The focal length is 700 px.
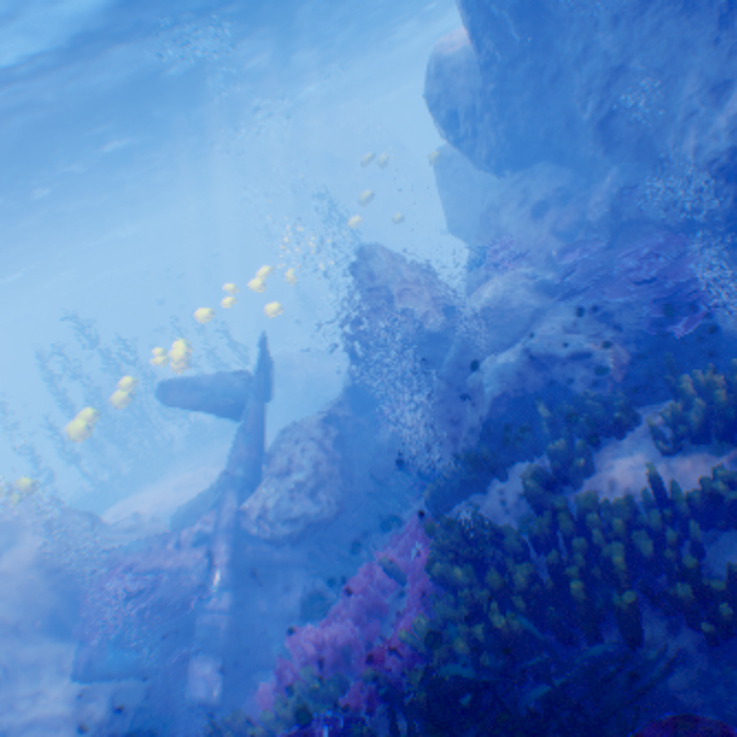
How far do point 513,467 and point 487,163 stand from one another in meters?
9.38

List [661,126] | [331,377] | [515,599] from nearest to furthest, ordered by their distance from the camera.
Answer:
[515,599] < [661,126] < [331,377]

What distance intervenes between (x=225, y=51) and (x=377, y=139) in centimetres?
2515

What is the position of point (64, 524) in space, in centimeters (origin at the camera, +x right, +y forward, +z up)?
(-678, 1698, -346)

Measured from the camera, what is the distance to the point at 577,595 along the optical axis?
20.2 ft

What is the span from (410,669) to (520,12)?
11.9 m

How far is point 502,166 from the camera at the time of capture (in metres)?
17.0

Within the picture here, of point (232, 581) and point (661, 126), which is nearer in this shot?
point (661, 126)

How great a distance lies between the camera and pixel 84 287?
80624mm

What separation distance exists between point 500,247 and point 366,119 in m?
36.8

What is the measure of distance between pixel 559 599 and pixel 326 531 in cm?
858

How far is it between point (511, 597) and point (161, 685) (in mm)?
8931

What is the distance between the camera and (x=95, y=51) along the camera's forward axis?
18.5 metres

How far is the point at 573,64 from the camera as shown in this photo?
12685mm

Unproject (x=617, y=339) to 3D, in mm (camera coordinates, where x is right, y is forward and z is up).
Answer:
(4134, 11287, 498)

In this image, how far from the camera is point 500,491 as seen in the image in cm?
1001

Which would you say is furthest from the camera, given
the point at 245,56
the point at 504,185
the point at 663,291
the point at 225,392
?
the point at 245,56

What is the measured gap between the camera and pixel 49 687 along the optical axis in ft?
44.3

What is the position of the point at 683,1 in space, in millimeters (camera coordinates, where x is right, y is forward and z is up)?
(4934, 10212, 5758)

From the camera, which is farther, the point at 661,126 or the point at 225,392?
the point at 225,392

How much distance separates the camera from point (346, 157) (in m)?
47.0

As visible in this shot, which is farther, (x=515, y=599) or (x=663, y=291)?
(x=663, y=291)

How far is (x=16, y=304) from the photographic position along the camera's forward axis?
63274mm
